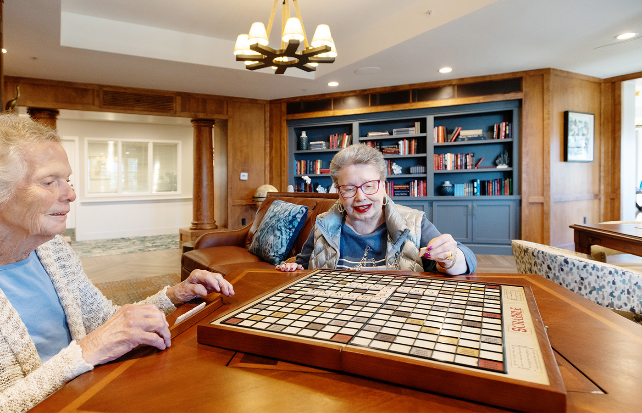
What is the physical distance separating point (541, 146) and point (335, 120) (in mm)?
3230

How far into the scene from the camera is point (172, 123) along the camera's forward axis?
7.83m

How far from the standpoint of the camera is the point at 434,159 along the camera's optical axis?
5.90 meters

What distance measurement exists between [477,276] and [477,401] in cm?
75

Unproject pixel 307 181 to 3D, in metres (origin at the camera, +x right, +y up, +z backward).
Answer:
(-0.24, 0.45, -6.59)

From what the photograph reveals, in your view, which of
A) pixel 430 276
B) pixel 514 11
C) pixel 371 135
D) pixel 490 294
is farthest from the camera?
pixel 371 135

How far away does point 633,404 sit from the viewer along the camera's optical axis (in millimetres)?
501

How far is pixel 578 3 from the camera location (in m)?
3.27

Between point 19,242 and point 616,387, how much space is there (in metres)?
1.28

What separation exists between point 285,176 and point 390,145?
201 centimetres

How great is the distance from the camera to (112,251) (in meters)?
6.21

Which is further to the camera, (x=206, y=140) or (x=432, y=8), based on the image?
(x=206, y=140)

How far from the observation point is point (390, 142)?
21.1ft

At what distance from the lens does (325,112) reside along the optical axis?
6438mm

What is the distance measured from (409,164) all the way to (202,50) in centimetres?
372

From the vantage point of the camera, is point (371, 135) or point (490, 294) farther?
point (371, 135)

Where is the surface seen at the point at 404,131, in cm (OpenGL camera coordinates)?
(140, 125, -606)

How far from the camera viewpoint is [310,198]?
10.0 feet

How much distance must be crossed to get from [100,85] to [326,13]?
12.2ft

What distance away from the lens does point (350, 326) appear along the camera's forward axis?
702 millimetres

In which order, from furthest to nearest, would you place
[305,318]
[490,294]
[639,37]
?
[639,37], [490,294], [305,318]

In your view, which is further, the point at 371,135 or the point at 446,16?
the point at 371,135

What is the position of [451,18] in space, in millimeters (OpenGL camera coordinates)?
(1279, 1840, -3533)
